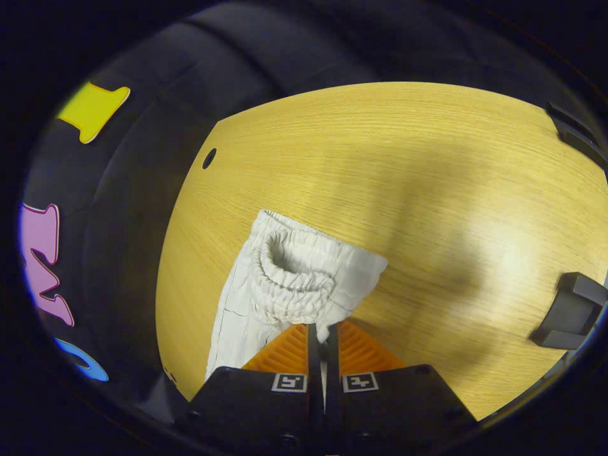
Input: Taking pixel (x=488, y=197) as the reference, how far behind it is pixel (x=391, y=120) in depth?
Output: 6.2 centimeters
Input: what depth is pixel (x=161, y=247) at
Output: 45.4 centimeters
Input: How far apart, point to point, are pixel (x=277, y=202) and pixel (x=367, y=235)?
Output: 11.0 centimeters
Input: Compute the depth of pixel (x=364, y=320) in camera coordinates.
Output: 12.3 centimeters
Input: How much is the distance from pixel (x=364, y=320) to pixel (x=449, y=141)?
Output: 16.9 centimeters
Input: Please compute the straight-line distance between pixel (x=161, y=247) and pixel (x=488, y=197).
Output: 63.5 centimeters
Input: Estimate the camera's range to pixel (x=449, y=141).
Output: 11.6 centimeters
